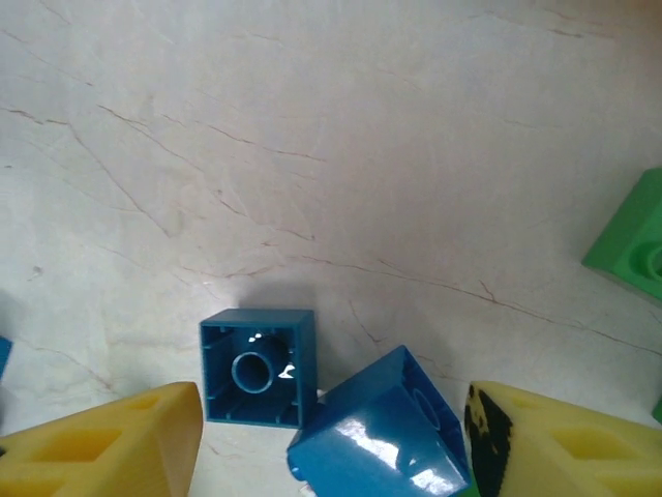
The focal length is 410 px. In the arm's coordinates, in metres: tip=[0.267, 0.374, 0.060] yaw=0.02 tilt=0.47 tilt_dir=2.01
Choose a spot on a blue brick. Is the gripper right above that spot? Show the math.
Blue brick: at (259, 351)
Spot straight below the gripper: (358, 349)
Offset right in the image ≈ -0.028 m
Offset up in the image ≈ 0.003 m
Image right, in the arm's axes = (cos(yaw), sin(yaw)) = (cos(0.02), sin(0.02)) = (1.000, 0.020)
Image up, in the arm's axes = (-sin(yaw), cos(yaw)) = (-0.020, 1.000)
Move = offset right × image right + offset up × image up = -0.028 × (1.000, 0.020) + 0.003 × (-0.020, 1.000) = (-0.028, 0.002) m
Target = tip + move = (0.267, 0.374) + (-0.028, 0.002) = (0.239, 0.376) m
Length of the move = √((-0.028)² + 0.002²) = 0.028 m
Lined up (within 0.02 m)? 0.028 ≥ 0.02, so no
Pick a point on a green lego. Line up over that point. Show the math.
Green lego: at (626, 253)
Spot straight below the gripper: (358, 349)
Offset right in the image ≈ 0.071 m
Offset up in the image ≈ 0.033 m
Image right, in the arm's axes = (cos(yaw), sin(yaw)) = (cos(0.02), sin(0.02)) = (1.000, 0.020)
Image up, in the arm's axes = (-sin(yaw), cos(yaw)) = (-0.020, 1.000)
Move = offset right × image right + offset up × image up = 0.071 × (1.000, 0.020) + 0.033 × (-0.020, 1.000) = (0.070, 0.034) m
Target = tip + move = (0.267, 0.374) + (0.070, 0.034) = (0.337, 0.408) m
Length of the move = √(0.070² + 0.034²) = 0.078 m
Already lined up (within 0.02 m)? 0.078 ≥ 0.02, so no
